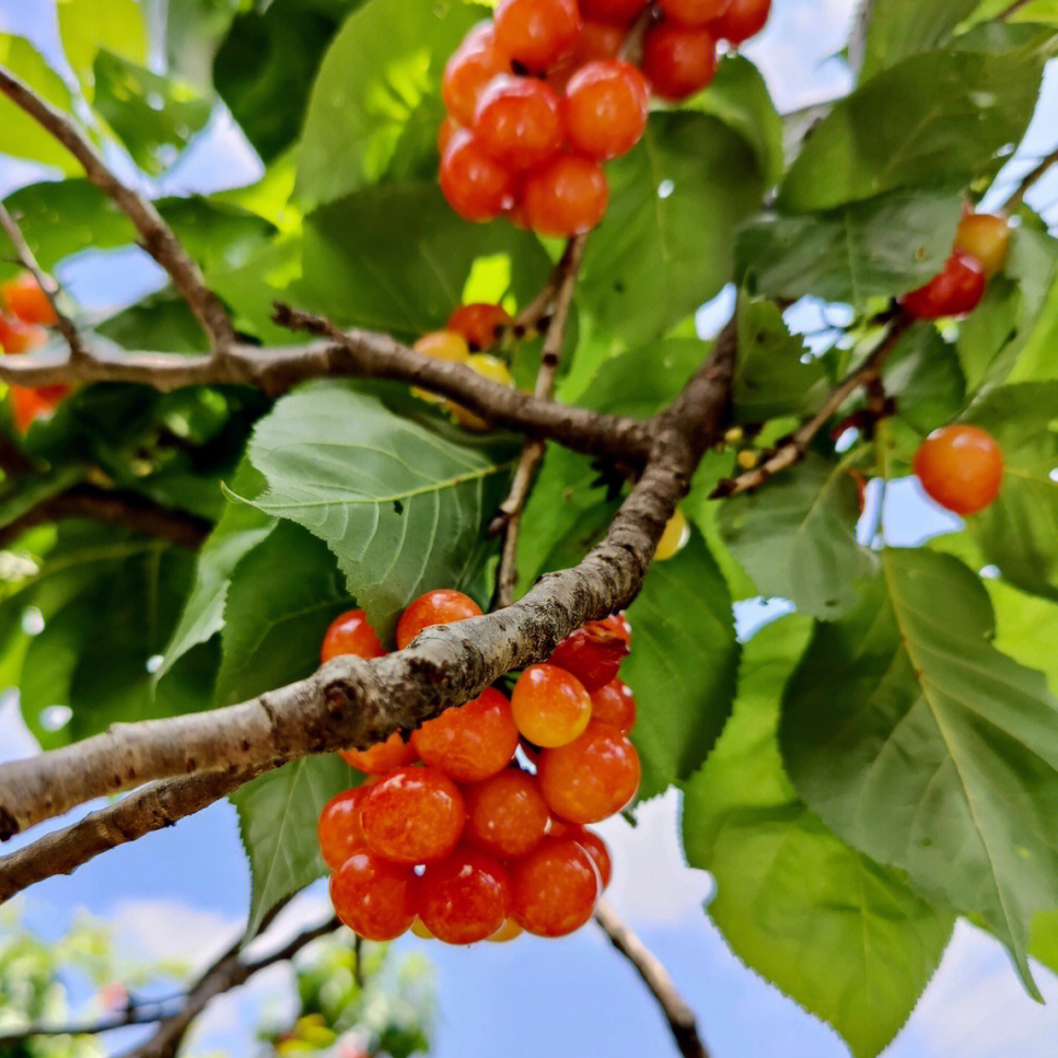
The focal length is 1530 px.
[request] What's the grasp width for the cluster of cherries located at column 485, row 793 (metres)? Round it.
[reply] 0.06m
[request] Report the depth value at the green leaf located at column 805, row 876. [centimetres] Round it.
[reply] 34cm
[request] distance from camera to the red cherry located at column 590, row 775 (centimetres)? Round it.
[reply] 25cm
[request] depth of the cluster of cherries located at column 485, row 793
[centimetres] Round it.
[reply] 25cm
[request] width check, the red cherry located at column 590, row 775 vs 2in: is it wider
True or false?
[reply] false
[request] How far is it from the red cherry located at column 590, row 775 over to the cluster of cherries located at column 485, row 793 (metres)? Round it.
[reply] 0.02m
